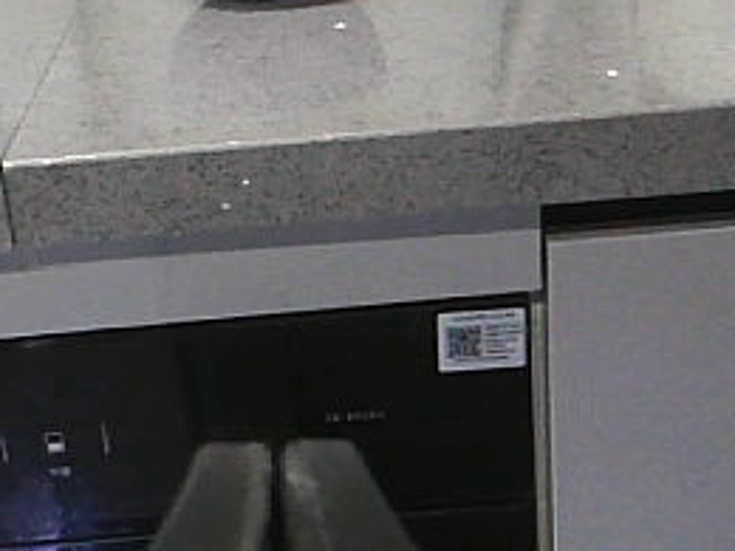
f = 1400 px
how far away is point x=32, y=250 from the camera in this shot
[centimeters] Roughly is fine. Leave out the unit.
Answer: 60
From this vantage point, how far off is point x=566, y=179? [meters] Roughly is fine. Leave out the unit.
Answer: 0.59
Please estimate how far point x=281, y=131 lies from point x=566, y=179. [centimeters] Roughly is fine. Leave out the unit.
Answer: 12
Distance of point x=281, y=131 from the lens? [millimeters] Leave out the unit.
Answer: 587
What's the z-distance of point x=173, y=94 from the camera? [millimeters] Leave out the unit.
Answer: 640
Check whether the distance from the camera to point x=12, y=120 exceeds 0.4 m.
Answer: yes
